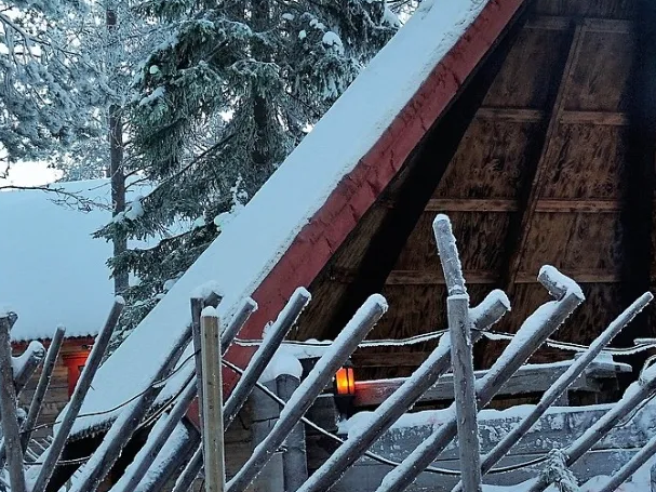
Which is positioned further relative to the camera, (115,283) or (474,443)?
(115,283)

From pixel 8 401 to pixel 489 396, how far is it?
2.16m

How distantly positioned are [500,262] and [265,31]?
4.87 meters

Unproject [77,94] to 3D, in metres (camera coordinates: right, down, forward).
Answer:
(-2.83, -1.71, 13.97)

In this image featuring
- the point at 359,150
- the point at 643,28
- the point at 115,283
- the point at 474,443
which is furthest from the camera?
the point at 115,283

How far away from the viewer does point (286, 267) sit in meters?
7.21

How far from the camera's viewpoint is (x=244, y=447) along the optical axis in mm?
7101

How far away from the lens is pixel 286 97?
48.7 feet

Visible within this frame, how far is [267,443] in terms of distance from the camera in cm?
561

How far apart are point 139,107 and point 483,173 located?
5095 mm

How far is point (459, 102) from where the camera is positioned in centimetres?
993

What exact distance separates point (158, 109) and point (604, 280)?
5275 millimetres

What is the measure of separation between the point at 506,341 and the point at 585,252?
140 centimetres

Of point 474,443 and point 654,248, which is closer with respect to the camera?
point 474,443

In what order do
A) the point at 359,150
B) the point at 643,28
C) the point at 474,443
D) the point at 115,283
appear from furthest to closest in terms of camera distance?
1. the point at 115,283
2. the point at 643,28
3. the point at 359,150
4. the point at 474,443

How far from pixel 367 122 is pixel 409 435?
6.41 feet

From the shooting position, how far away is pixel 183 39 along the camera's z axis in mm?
14299

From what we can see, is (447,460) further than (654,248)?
No

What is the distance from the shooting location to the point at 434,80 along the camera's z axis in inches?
316

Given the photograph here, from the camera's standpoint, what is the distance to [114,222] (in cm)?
1621

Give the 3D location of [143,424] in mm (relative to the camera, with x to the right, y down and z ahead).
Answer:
(-907, 877, 6120)

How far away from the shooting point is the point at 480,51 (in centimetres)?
819

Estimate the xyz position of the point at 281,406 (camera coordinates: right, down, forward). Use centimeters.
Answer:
(-26, 87, 686)
